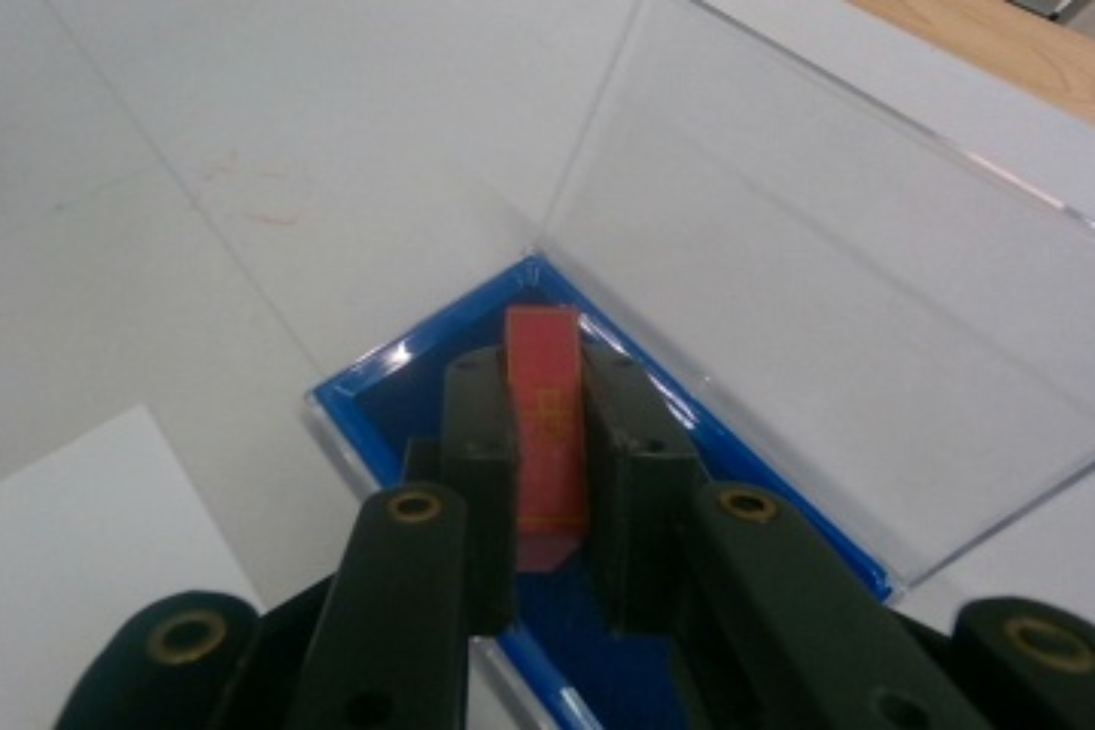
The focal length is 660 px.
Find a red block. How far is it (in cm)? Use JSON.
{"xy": [542, 418], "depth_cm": 9.4}
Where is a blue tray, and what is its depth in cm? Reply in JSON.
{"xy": [366, 399], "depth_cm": 18.5}
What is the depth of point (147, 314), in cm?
22.3
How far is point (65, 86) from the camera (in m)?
0.289
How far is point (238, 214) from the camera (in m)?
0.246
